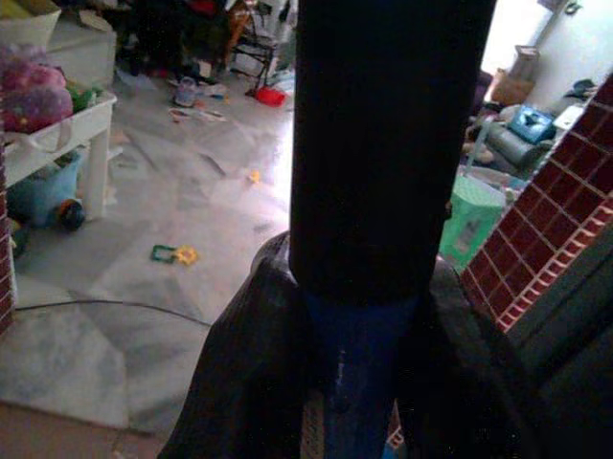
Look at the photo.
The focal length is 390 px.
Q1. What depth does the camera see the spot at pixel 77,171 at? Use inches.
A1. Close to 46.0 in.

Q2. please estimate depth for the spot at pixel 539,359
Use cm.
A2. Approximately 64.5 cm.

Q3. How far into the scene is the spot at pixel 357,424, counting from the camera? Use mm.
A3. Maybe 76 mm.

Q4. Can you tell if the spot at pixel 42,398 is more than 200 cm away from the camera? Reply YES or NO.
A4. NO

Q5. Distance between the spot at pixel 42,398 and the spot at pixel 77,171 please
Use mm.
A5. It's about 656 mm.

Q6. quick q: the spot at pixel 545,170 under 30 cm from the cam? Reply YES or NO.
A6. NO

